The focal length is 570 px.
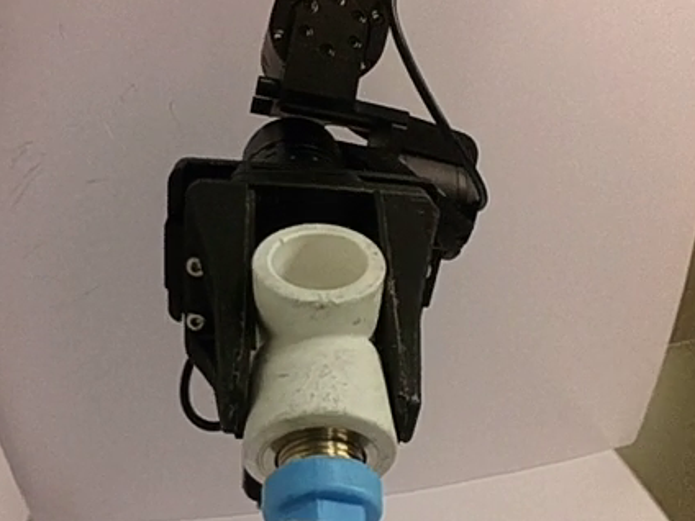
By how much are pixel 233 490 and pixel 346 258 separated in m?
0.646

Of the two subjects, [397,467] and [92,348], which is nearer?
[92,348]

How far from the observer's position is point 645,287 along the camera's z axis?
73.4cm

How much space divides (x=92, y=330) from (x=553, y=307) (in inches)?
22.22

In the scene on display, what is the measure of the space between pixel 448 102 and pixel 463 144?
0.990 ft

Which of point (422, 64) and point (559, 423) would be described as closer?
point (422, 64)

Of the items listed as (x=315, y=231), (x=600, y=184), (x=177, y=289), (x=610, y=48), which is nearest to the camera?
(x=315, y=231)

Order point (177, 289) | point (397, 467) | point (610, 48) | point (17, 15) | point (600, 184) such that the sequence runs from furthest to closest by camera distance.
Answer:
point (397, 467)
point (600, 184)
point (610, 48)
point (17, 15)
point (177, 289)

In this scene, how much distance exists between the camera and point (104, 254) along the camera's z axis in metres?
0.545

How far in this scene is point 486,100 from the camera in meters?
0.579

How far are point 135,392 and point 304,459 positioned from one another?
56.3 cm

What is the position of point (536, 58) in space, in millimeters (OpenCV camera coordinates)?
(209, -223, 573)

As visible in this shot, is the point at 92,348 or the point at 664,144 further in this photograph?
the point at 664,144

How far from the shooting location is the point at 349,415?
120mm

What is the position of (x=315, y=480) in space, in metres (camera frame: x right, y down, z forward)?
(-0.006, 0.045, 0.109)

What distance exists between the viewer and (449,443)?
0.759 meters

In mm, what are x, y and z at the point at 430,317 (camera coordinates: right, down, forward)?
(99, 66, 666)

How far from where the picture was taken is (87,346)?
57.7 centimetres

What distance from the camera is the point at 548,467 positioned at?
83.8cm

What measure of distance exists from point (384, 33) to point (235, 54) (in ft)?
0.939

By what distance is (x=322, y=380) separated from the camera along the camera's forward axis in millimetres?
127

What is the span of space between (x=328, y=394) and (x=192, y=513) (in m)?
0.694

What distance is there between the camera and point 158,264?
56.3 cm
